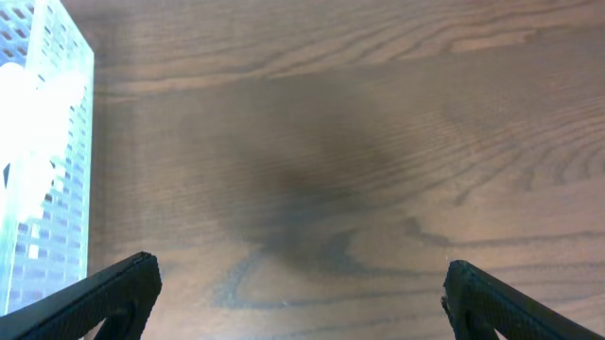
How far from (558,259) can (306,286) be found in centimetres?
22.5

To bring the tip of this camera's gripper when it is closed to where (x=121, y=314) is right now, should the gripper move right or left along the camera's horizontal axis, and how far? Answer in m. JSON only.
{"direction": "left", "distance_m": 0.047}

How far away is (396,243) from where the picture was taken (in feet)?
0.894

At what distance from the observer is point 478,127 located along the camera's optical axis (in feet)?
1.058

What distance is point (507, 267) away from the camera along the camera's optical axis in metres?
0.266

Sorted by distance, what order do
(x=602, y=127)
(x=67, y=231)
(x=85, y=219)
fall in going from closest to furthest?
(x=67, y=231), (x=85, y=219), (x=602, y=127)

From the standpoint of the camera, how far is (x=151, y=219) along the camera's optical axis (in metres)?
0.275

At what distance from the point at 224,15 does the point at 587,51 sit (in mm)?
445

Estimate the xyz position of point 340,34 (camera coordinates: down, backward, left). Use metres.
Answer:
(-0.163, -0.370, -0.050)

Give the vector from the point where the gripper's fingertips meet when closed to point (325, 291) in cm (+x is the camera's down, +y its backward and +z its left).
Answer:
(6.7, -16.0, -2.2)

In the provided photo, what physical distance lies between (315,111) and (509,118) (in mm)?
210

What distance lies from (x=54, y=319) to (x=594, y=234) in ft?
1.274

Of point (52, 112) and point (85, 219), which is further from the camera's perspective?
point (85, 219)

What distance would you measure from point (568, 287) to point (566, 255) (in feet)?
0.092

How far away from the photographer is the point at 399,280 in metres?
0.260

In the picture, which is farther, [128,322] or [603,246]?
[603,246]

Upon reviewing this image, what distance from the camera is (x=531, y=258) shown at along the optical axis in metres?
0.270

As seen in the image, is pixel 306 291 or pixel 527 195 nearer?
pixel 306 291

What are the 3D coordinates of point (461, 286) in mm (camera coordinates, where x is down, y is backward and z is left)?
(33, -86, -46)

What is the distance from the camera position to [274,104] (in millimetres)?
328

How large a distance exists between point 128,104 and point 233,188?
0.153 metres

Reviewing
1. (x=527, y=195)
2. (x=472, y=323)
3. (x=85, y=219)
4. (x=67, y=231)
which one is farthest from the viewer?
(x=527, y=195)

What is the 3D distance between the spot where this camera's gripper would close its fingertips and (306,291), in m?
0.174

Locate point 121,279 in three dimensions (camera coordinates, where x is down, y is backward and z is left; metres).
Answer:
(0.029, -0.080, 0.047)

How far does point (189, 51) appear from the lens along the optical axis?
0.354m

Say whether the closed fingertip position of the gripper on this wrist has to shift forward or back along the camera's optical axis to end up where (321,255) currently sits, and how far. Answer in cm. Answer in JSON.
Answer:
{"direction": "forward", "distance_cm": 17.2}

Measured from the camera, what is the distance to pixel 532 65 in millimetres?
359
